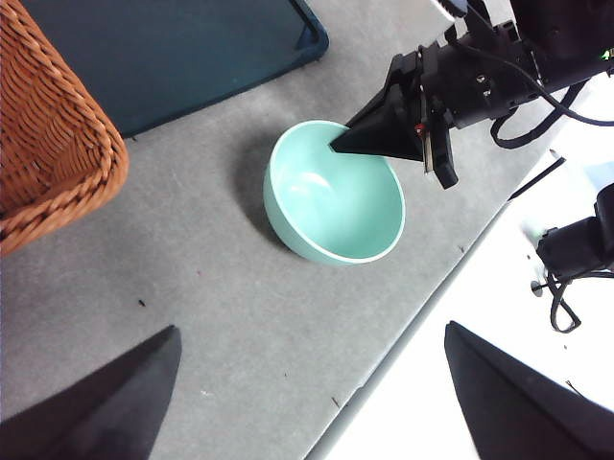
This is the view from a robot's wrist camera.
1. Tell me the along-axis distance from the gripper's tips to the teal bowl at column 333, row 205.
A: 0.991 metres
B: 0.262 metres
C: 0.510 metres
D: 0.135 metres
B: 0.262 metres
2. Which way should the end effector shift to line up with the teal bowl, left or right?
A: left
B: right
B: right
